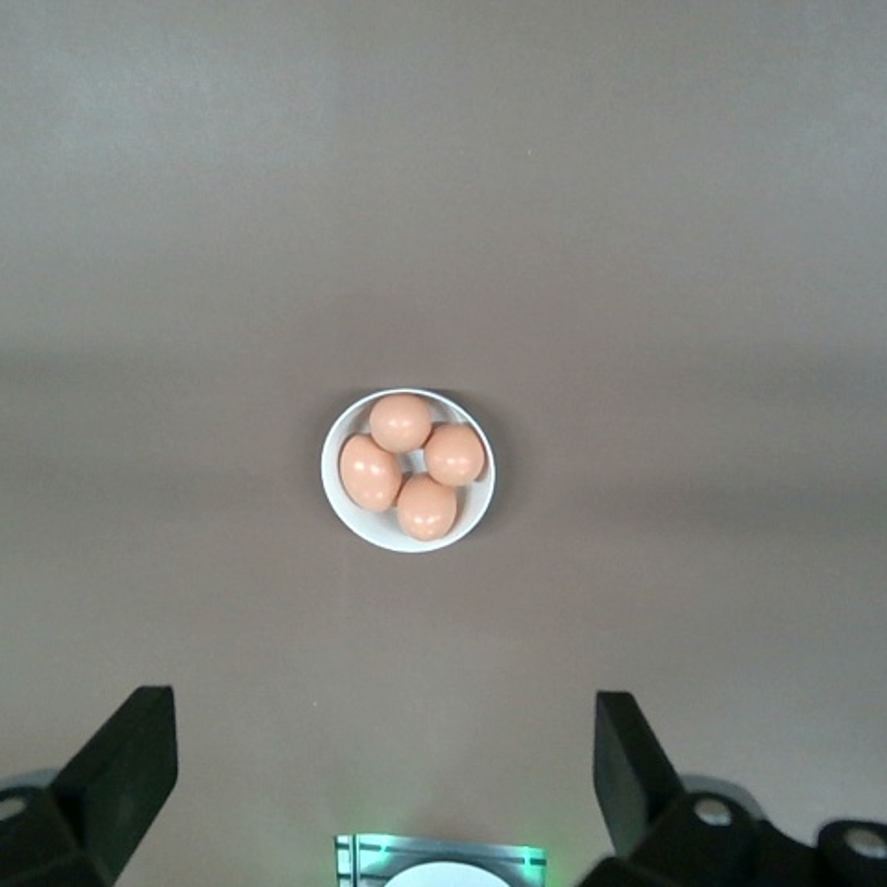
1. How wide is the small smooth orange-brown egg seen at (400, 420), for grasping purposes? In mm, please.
40
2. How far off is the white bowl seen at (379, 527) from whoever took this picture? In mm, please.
516
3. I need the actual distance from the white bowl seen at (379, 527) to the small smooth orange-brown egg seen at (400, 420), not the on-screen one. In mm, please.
90
